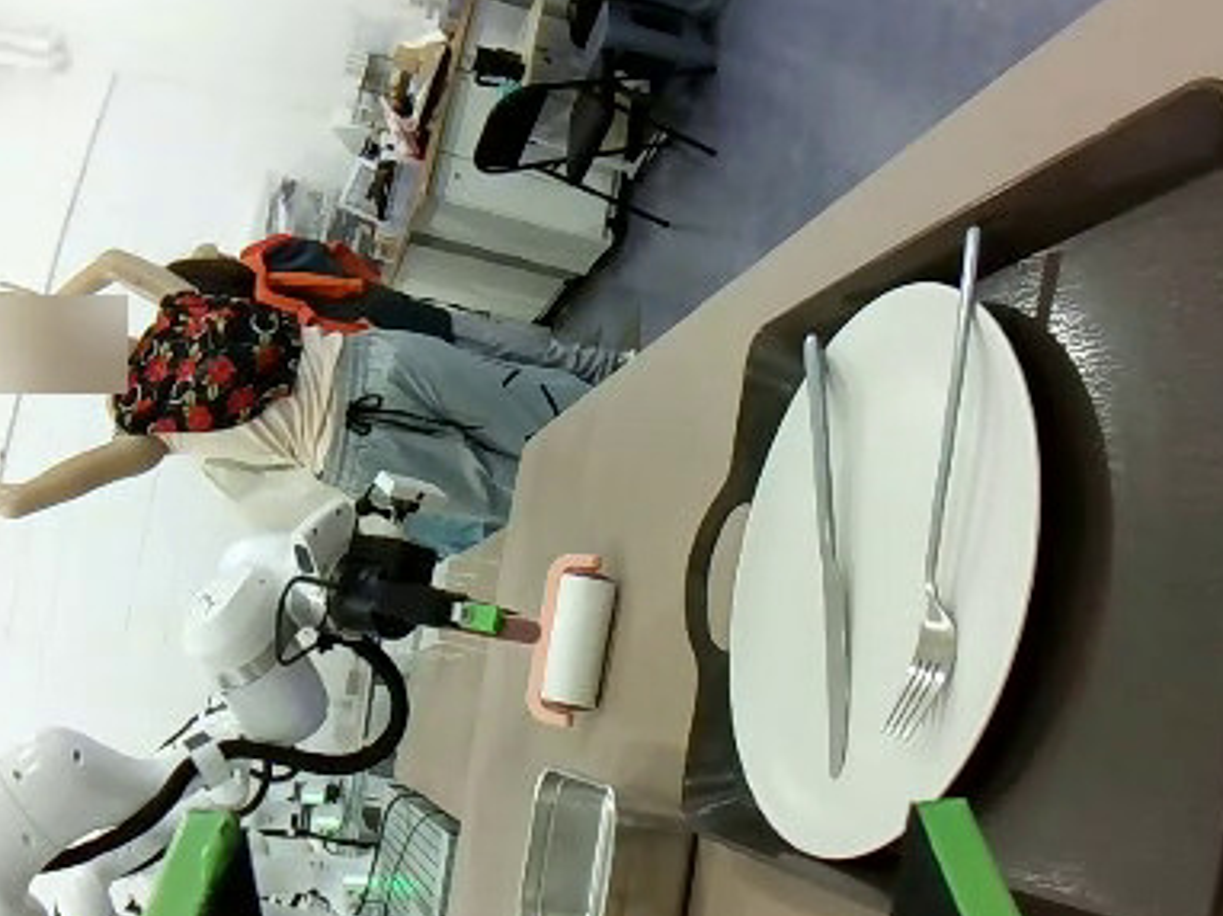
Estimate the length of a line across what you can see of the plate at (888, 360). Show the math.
Actual size ≈ 25.0 cm
Opposite edges: (838, 856), (933, 287)
Size in the image = √((933 - 838)² + (856 - 287)²) = 577 px
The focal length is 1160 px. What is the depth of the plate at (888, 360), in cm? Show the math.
Depth = focal length · actual size / size in the image = 1160 · 25.0 / 577 = 50.3 cm
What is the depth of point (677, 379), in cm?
87.7
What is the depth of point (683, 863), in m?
0.657
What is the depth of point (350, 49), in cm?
403.9
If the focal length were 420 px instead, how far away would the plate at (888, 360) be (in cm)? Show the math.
Depth = focal length · actual size / size in the image = 420 · 25.0 / 577 = 18.2 cm
